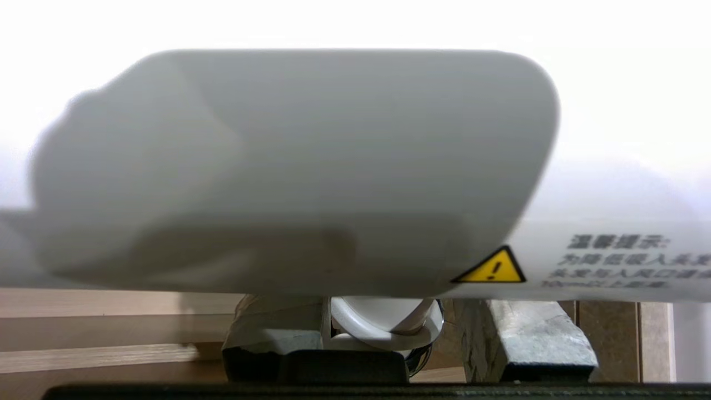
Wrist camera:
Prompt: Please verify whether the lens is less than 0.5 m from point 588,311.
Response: Yes

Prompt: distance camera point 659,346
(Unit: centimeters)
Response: 31.8

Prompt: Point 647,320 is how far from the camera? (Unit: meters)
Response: 0.316

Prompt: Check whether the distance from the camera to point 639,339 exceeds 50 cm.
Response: No

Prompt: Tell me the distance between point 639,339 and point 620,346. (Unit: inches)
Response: 0.7

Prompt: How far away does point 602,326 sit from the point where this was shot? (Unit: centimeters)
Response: 33.8

